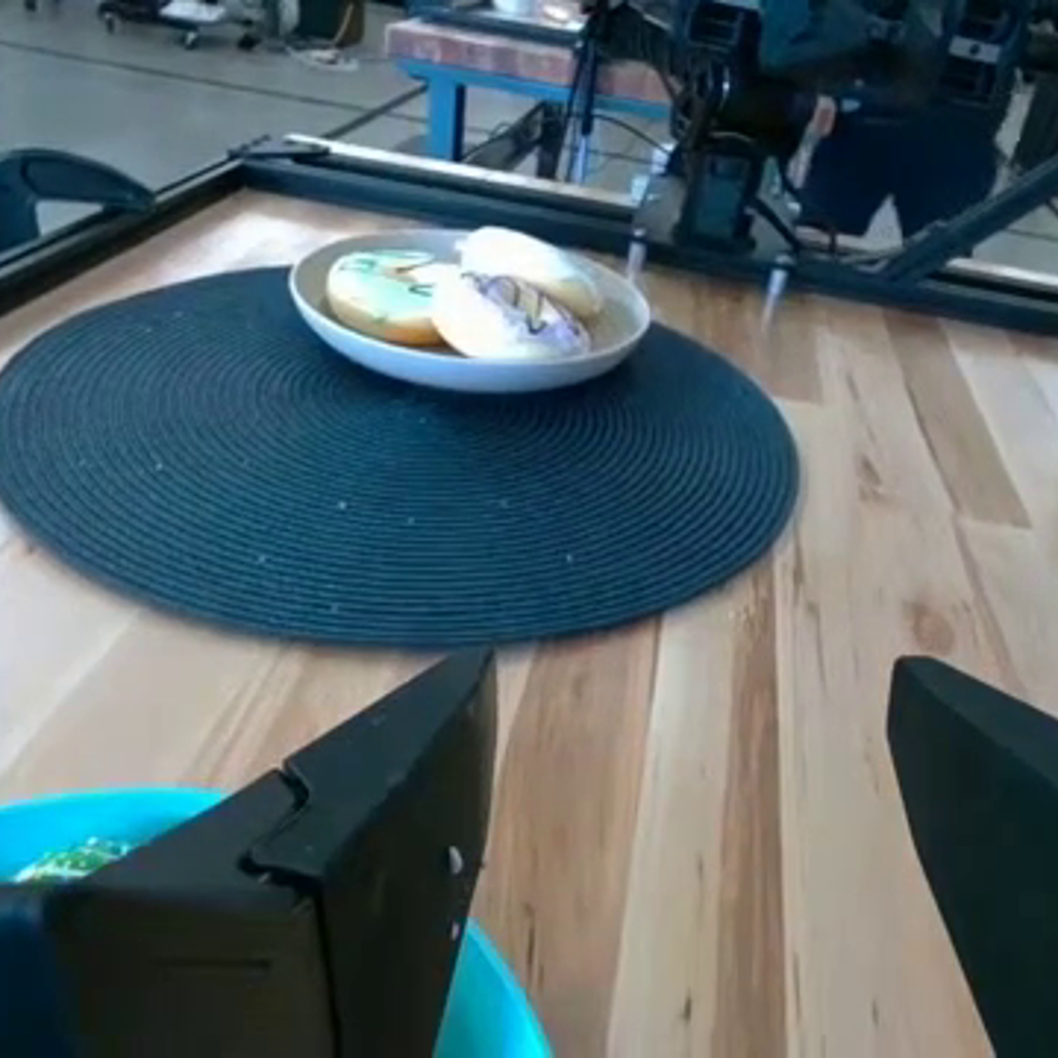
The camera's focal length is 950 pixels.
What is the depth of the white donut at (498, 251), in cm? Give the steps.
Actual size ≈ 8.8 cm
Edges: (465, 237), (602, 299)
Size in pixels = √((602 - 465)² + (299 - 237)²) = 150 px
Depth = focal length × actual size / size in pixels = 950 × 8.8 / 150 = 55.7 cm
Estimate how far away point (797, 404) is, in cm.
55.8
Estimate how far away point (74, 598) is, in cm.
32.7
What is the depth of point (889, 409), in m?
0.57
